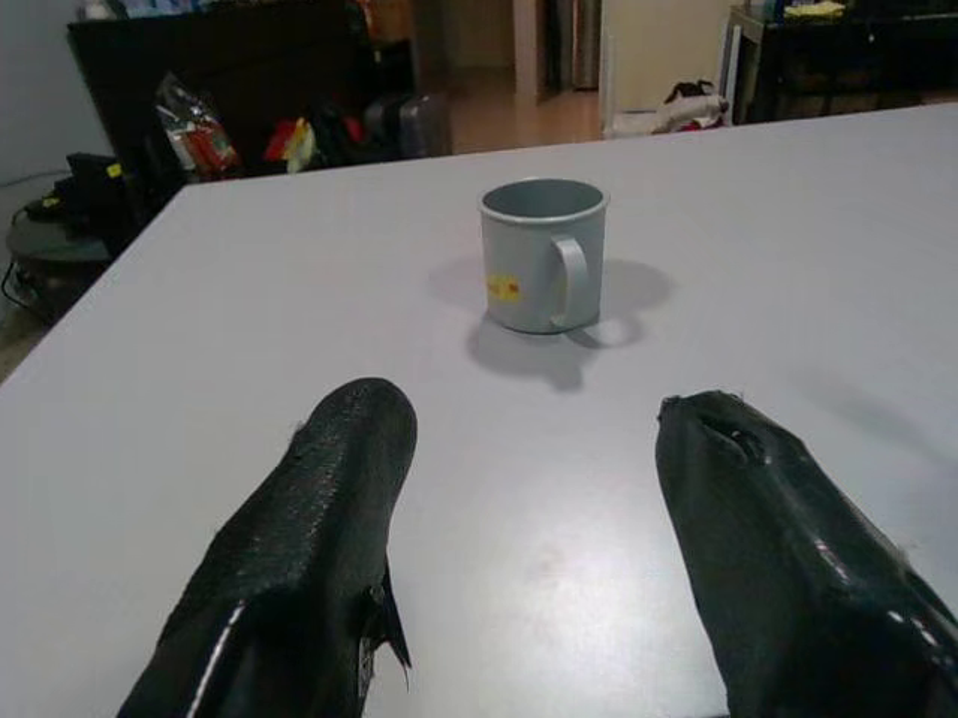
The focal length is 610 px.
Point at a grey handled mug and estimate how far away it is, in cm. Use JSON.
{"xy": [544, 225], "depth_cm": 34.2}
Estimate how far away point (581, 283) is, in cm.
34.6
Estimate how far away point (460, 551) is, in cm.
25.8
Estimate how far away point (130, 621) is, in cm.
24.4
